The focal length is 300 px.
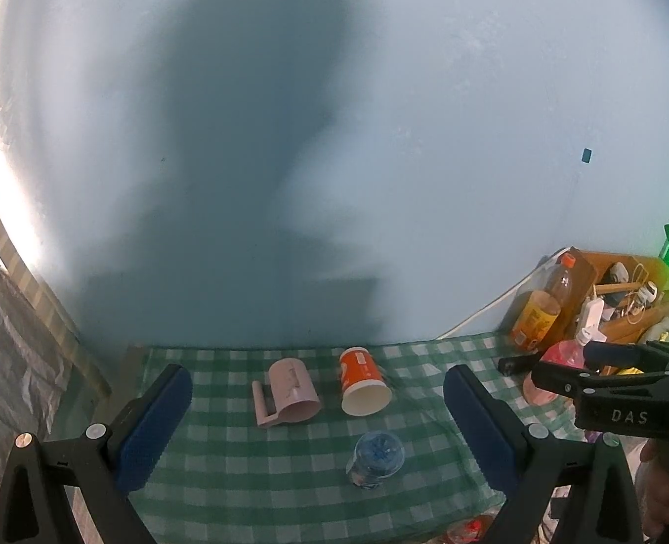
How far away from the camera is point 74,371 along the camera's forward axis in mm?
471

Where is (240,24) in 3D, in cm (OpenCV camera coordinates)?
(-10.9, -30.5, 26.7)

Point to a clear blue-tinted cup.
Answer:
(375, 459)

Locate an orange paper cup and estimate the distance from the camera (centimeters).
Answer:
(363, 381), 47.7 centimeters

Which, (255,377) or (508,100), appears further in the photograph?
(255,377)

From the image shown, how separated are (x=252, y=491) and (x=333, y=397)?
0.230m

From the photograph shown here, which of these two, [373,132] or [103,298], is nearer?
[373,132]

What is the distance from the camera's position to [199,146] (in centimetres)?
35.5

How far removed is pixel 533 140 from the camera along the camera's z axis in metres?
0.406

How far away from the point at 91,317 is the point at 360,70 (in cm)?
68.1

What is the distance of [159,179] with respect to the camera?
0.369 meters

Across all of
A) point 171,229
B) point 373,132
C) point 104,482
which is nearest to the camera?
point 104,482

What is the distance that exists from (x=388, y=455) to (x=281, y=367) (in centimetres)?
23.5

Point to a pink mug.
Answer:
(287,392)

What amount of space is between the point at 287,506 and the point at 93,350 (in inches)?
22.84

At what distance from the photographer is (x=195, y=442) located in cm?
41.4

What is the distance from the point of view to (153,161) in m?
0.351

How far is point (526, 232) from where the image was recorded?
0.522 meters

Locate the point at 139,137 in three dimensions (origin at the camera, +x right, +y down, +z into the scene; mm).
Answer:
(-267, -189, 326)

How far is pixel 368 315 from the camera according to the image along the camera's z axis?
58.7 centimetres

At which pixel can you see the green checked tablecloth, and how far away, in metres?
(269, 478), 0.389 metres
